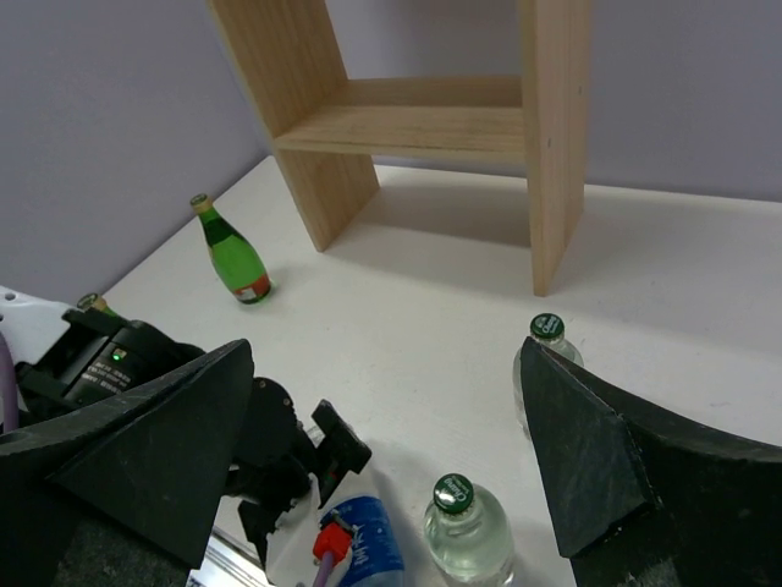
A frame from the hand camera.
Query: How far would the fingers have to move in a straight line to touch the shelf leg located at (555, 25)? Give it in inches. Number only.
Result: 17
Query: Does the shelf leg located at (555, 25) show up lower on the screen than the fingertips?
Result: no
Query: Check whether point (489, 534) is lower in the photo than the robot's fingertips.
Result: yes
